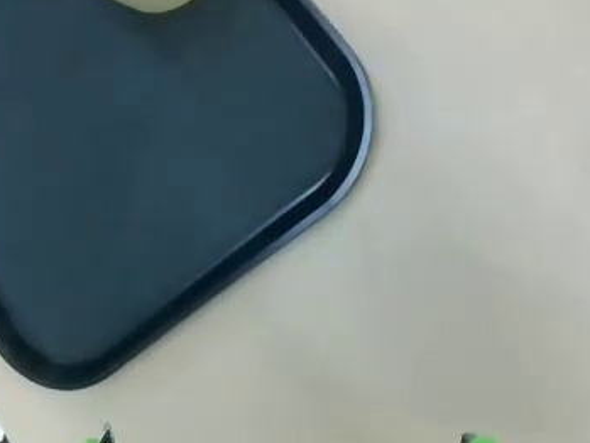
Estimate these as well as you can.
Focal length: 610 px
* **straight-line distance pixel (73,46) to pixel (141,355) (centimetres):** 18.2
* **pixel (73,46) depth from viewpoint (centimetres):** 33.2
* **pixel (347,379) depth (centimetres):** 30.4
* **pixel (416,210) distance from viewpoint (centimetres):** 29.7
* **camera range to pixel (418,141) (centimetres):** 29.6
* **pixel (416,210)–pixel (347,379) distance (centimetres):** 9.2
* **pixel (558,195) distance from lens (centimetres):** 28.2
